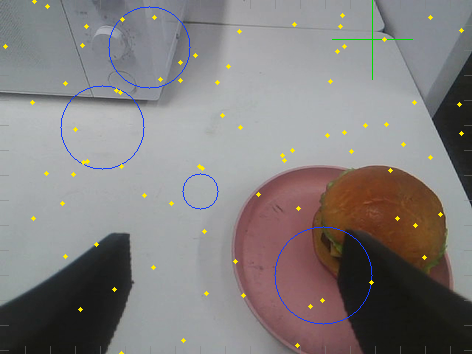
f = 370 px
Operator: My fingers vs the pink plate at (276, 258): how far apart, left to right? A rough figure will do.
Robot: 45 millimetres to the right
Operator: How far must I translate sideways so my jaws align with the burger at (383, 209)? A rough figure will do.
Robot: 116 millimetres to the right
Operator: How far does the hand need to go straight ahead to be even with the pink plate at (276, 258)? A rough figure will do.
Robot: 209 millimetres
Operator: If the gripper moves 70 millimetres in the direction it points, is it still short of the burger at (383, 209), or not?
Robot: yep
